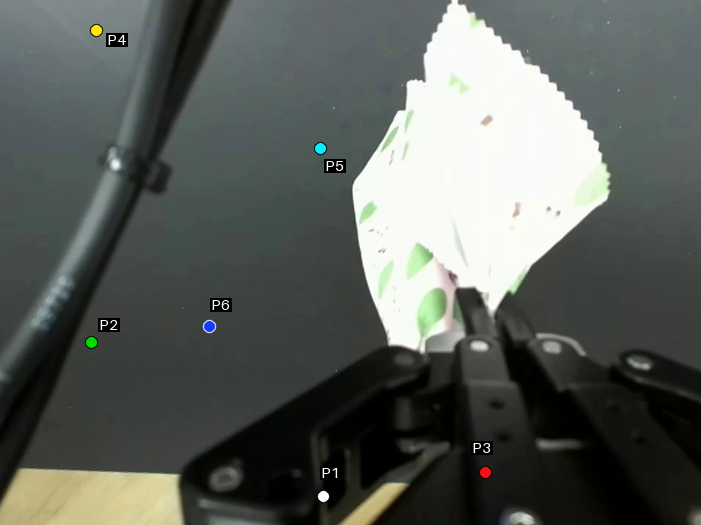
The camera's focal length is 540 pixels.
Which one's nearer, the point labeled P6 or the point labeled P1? the point labeled P1
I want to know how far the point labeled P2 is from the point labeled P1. 558 millimetres
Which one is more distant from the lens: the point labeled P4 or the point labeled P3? the point labeled P4
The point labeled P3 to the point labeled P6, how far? 510 millimetres
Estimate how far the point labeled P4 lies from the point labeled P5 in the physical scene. 226 millimetres
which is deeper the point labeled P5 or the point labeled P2 the point labeled P2
